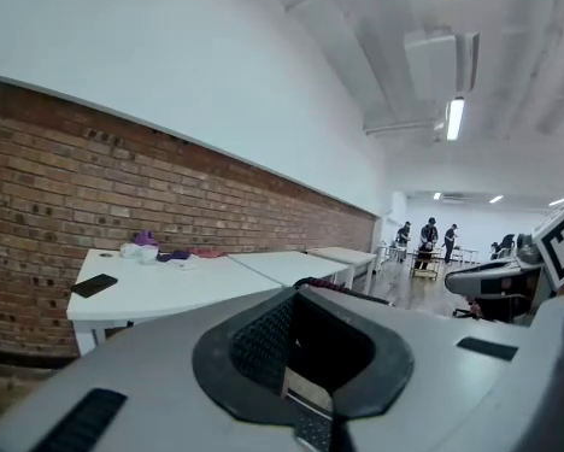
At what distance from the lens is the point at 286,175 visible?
143.7cm

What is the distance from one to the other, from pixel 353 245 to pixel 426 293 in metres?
1.65

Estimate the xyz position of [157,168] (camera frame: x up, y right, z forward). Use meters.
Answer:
(0.304, -0.699, 0.878)

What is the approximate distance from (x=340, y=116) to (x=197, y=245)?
84.11 inches

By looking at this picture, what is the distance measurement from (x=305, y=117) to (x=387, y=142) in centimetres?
303.5

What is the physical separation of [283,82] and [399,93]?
2164mm

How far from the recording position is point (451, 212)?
407.6cm

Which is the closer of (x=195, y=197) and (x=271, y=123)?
(x=195, y=197)

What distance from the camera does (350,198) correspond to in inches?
94.54

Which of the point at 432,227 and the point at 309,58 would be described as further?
the point at 432,227

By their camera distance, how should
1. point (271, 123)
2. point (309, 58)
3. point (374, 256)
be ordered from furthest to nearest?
point (374, 256), point (309, 58), point (271, 123)

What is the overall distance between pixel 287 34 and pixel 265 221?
1.74 meters

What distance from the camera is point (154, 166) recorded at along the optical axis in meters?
0.87

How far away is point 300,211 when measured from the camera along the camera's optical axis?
1.84 metres

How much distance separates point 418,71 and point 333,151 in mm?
1278

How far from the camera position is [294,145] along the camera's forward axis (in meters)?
1.45

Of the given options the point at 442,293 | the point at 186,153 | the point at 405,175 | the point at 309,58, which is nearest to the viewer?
the point at 186,153

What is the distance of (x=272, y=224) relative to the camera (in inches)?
62.55

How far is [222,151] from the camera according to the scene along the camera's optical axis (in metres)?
1.03

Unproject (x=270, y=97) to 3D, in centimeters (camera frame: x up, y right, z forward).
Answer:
(96.6, -9.8, 117.0)

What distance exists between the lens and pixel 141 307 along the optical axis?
45.0cm

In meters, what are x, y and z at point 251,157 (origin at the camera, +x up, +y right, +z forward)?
(0.459, -0.211, 1.162)

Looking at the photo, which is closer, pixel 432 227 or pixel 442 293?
pixel 442 293
